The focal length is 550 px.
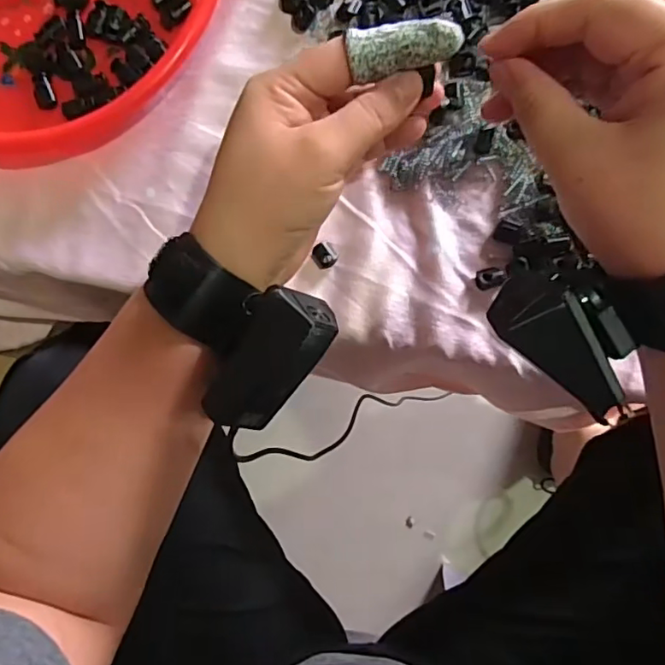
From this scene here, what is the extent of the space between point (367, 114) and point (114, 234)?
0.188 m

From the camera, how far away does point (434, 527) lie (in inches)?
31.90

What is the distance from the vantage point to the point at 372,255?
335 mm

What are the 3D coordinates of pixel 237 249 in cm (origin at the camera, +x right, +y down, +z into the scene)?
(-4.2, -3.6, 24.1)

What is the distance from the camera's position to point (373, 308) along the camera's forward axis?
13.16 inches

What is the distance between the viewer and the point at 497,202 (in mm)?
338

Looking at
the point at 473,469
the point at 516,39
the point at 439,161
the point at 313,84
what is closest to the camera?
the point at 516,39

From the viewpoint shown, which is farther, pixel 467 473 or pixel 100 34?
pixel 467 473

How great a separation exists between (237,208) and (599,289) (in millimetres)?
152

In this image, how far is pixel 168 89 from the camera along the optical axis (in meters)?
0.344

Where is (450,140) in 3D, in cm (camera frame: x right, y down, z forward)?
(6.9, -11.3, 33.2)

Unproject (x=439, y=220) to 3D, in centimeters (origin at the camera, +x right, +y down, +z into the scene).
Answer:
(6.4, -6.7, 33.7)

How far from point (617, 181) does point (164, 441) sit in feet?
0.721

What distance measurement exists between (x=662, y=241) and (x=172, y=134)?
0.275 m

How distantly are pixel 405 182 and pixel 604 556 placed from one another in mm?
287

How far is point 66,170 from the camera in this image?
1.134ft

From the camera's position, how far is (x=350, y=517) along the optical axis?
801 millimetres

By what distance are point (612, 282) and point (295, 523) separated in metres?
0.667

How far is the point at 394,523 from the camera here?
31.81 inches

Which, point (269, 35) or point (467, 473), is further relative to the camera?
point (467, 473)

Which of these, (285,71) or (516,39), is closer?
(516,39)

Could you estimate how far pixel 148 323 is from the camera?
0.250 m

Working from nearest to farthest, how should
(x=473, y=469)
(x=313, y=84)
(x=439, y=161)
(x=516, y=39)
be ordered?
(x=516, y=39)
(x=313, y=84)
(x=439, y=161)
(x=473, y=469)
